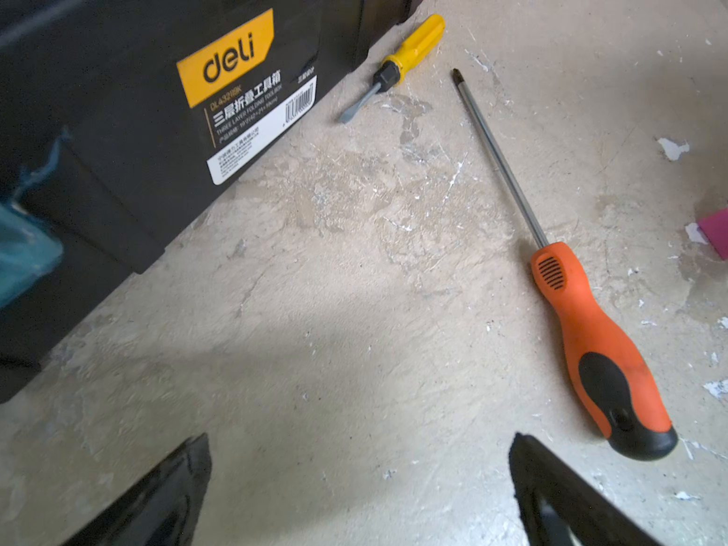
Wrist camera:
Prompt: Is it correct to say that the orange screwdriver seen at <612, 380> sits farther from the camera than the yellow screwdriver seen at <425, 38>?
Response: No.

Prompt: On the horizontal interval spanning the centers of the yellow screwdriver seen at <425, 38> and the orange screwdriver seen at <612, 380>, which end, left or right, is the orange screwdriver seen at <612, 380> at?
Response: Right.

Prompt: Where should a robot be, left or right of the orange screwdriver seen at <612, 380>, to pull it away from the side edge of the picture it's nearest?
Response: Left.

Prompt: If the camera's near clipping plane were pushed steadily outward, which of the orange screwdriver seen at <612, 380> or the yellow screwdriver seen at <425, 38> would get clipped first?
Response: The orange screwdriver.

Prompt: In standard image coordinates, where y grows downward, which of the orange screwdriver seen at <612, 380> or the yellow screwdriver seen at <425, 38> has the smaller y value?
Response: The yellow screwdriver.

